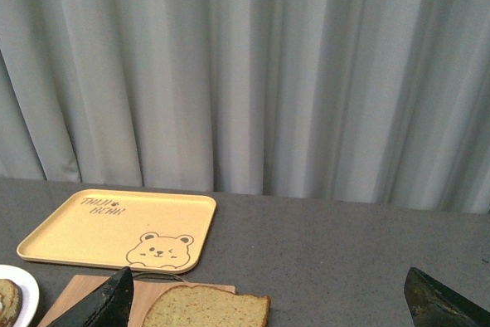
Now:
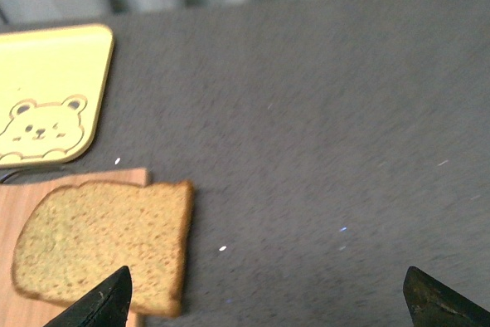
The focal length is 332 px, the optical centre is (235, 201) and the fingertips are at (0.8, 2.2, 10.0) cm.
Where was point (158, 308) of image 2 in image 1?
out of view
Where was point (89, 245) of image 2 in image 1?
[197, 324]
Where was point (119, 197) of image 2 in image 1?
[220, 298]
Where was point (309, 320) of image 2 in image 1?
out of view
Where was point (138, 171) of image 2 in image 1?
[230, 286]
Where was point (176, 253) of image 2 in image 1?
out of view
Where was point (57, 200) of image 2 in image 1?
[176, 293]
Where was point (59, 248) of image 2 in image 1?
[175, 323]
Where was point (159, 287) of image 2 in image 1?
out of view
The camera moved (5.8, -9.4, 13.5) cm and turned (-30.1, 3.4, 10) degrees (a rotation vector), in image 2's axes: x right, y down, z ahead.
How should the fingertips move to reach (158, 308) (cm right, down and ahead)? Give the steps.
In image 1: out of view, so can't triangulate
Estimated depth ≈ 24.2 cm
Right of the camera = (x - centre x) × depth / focal length = (158 - 235) × 24.2 / 332 = -5.6 cm
Down from the camera = (y - centre y) × depth / focal length = (308 - 201) × 24.2 / 332 = 7.8 cm
Offset = (right, down, depth) - fingertips = (-5.6, 7.8, 24.2) - (0.8, 2.2, 10.0) = (-6.4, 5.6, 14.2) cm
Is that point where the fingertips would close? no
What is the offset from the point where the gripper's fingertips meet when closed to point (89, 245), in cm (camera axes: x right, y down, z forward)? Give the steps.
In image 1: (197, 324)
Lens distortion: small
Without the rotation = (197, 324) rotated by (30.1, -3.4, -10) degrees = (185, 151)
Shift in x = 185 - 89 = 96 px
Pixels from centre = 185 - 235 = -50 px
Depth = (focal length × move right - pixels from centre × move ahead) / shift = (332 × 5.8 - (-50) × 13.5) / 96 = (1925.6 - (-675)) / 96 = 2600.6 / 96 = 27.1 cm
Right of the camera = (x - centre x) × depth / focal length = (89 - 235) × 27.1 / 332 = -11.9 cm
Down from the camera = (y - centre y) × depth / focal length = (245 - 201) × 27.1 / 332 = 3.6 cm
Offset = (right, down, depth) - fingertips = (-11.9, 3.6, 27.1) - (0.8, 2.2, 10.0) = (-12.7, 1.4, 17.1) cm
Is that point where the fingertips would close? no
